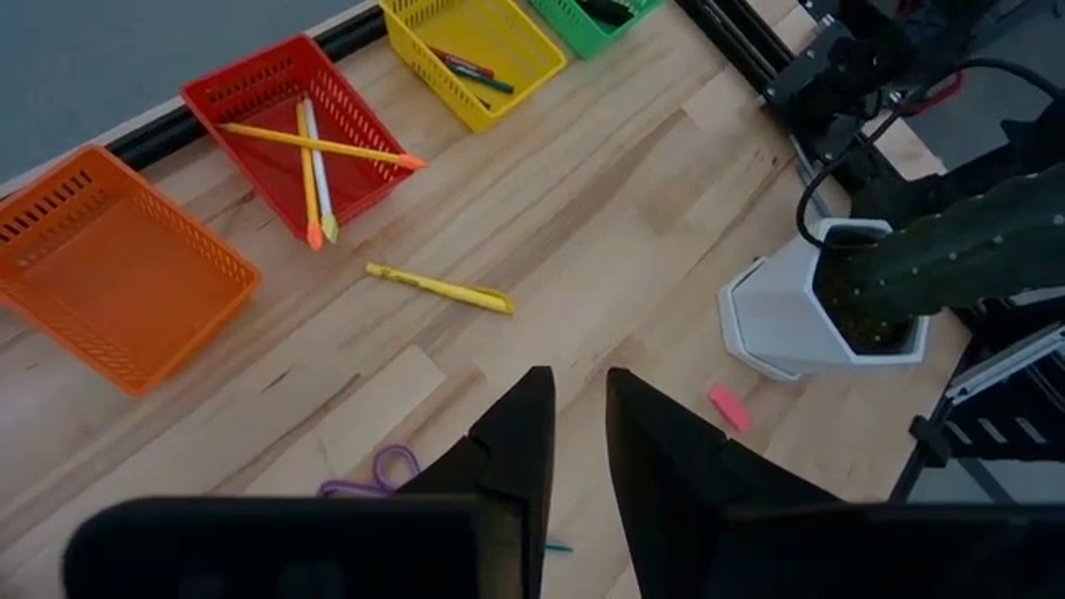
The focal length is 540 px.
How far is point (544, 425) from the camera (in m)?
0.080
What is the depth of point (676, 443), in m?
0.073
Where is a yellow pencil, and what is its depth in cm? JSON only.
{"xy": [408, 160], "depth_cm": 43.6}
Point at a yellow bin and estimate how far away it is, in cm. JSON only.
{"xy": [478, 30], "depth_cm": 56.4}
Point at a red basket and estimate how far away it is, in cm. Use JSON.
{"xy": [250, 94], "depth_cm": 44.7}
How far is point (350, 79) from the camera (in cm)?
50.9
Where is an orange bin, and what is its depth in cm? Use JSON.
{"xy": [127, 282], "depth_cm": 40.7}
